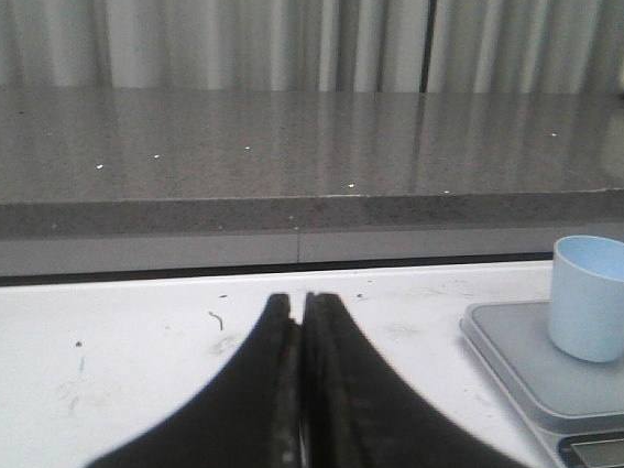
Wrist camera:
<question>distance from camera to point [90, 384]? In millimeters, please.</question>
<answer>448 millimeters</answer>
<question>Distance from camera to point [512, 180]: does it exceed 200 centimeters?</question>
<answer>no</answer>
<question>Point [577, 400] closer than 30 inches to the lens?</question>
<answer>yes</answer>
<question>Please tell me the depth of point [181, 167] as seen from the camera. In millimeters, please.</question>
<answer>661 millimeters</answer>
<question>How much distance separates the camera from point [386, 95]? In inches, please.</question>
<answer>45.8 inches</answer>
